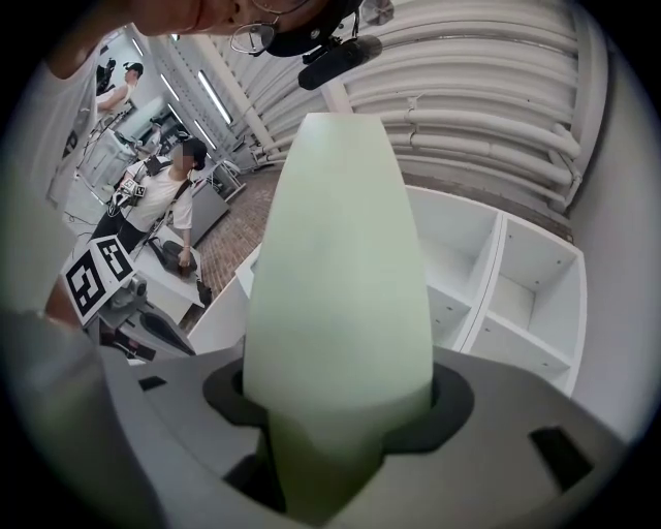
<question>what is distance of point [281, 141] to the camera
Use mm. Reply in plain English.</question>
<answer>Measured from the camera, point [281, 141] is 1734mm away.</answer>
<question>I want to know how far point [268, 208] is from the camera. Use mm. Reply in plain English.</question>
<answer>From the viewpoint of this photo, point [268, 208] is 1567mm away.</answer>
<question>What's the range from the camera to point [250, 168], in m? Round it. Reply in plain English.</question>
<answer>Point [250, 168] sits 2.97m from the camera.</answer>
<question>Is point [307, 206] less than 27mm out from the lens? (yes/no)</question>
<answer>No.</answer>
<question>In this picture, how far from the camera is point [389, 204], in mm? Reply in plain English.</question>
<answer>Seen from the camera, point [389, 204] lies at a depth of 67mm.</answer>
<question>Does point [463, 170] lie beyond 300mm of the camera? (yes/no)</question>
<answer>Yes.</answer>
